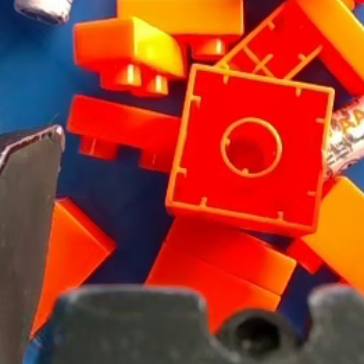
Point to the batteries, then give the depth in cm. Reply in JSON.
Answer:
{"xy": [360, 128], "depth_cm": 13.0}

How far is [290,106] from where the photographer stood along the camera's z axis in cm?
11.2

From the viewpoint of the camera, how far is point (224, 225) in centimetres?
12.7

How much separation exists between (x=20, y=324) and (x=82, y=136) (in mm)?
62

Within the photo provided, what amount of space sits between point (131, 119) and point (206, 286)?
4.2 cm

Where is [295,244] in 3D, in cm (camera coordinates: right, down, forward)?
(2.7, 1.5, 13.2)

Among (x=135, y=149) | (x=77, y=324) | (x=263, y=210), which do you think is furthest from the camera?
(x=135, y=149)

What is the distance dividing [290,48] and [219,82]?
26 millimetres

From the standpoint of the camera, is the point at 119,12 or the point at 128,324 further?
the point at 119,12

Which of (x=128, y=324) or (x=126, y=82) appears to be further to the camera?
(x=126, y=82)

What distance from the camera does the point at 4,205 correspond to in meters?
0.075

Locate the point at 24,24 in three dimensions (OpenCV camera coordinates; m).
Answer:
(-0.041, -0.041, 0.139)

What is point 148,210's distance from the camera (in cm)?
13.8

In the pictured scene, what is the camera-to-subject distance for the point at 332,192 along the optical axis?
0.420ft

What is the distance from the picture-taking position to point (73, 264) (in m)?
0.125

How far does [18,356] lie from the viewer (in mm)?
78

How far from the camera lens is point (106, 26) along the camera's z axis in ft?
0.375

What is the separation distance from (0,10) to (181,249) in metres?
0.077
